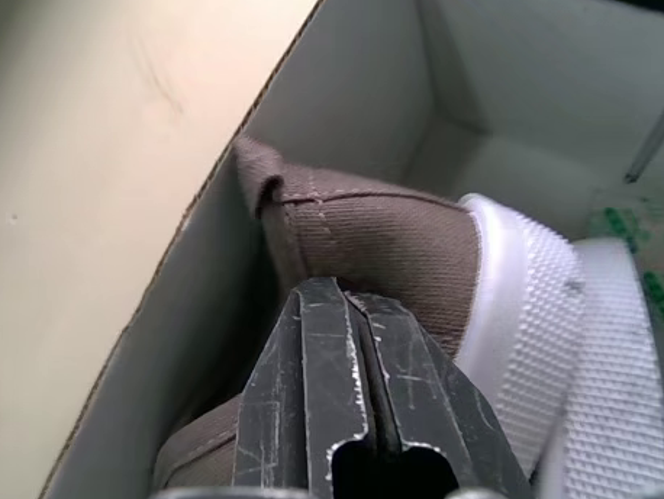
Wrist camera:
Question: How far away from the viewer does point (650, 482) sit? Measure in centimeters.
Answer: 9.7 cm

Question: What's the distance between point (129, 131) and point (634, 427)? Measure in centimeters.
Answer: 20.4 cm

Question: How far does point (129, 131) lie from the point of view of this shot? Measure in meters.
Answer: 0.231 m

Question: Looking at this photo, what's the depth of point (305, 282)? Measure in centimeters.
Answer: 9.9 cm

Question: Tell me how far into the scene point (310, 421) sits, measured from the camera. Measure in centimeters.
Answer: 6.2 cm

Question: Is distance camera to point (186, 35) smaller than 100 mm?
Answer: nope

